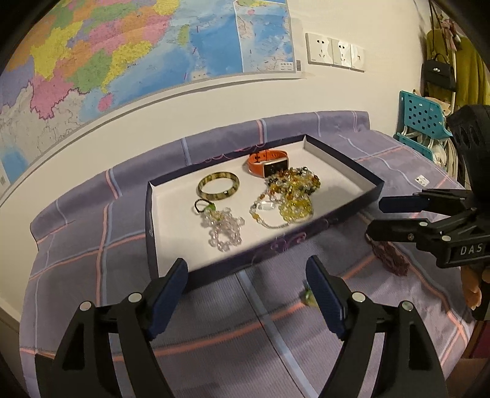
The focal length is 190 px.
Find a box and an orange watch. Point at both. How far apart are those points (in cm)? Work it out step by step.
Box: pixel (176, 234), depth: about 21.8 cm
Orange watch: pixel (268, 162), depth: about 27.0 cm
Difference in the image plane: about 15.6 cm
Depth difference = 27.0 - 21.8 = 5.2 cm
Straight-line distance = sqrt(difference in the image plane^2 + depth difference^2) = sqrt(15.6^2 + 5.2^2) = 16.4 cm
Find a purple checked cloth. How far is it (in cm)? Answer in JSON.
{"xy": [242, 335], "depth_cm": 13.0}
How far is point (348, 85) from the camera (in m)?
0.409
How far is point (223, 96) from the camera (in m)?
0.331
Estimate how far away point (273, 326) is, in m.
0.133
